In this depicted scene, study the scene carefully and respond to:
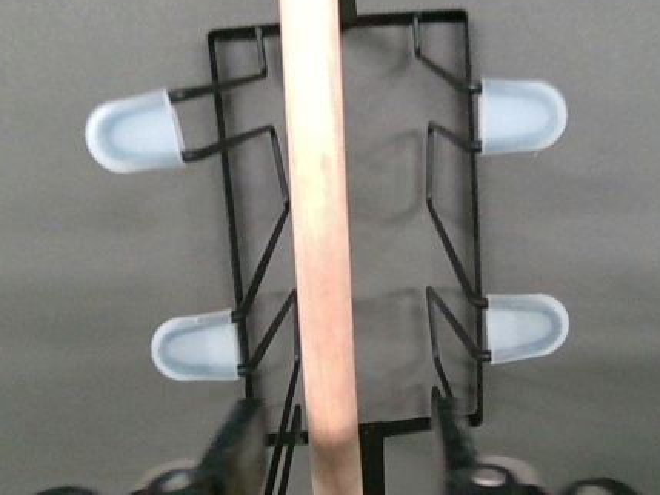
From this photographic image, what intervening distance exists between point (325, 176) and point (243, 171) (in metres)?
0.19

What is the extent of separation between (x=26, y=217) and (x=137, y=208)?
0.199 feet

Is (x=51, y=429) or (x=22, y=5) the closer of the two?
(x=22, y=5)

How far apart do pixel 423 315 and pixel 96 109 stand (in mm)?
210

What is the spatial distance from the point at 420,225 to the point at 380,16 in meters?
0.11

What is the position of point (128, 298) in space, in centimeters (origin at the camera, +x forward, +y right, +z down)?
(34.6, -11.2, 2.9)

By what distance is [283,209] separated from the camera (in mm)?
329

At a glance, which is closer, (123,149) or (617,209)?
(123,149)

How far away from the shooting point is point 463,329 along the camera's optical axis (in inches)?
13.37

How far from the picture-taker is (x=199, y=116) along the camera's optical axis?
12.68 inches

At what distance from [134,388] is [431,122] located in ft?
0.74

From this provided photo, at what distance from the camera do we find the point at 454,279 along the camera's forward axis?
0.34 metres

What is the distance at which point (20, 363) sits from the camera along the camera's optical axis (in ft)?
1.17

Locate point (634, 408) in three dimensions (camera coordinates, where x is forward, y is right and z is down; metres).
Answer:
(0.344, 0.183, 0.097)

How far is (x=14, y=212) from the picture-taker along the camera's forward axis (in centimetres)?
33.9

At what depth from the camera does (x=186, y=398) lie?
357 millimetres

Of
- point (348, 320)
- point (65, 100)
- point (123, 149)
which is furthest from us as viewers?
point (65, 100)

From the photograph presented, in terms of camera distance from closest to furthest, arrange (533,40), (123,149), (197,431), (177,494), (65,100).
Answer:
(177,494)
(123,149)
(533,40)
(65,100)
(197,431)

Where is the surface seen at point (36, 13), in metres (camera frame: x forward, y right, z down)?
(0.316, -0.150, -0.121)

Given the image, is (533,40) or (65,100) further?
(65,100)

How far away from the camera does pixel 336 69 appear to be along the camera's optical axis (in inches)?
5.71

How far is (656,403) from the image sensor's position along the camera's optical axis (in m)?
0.34
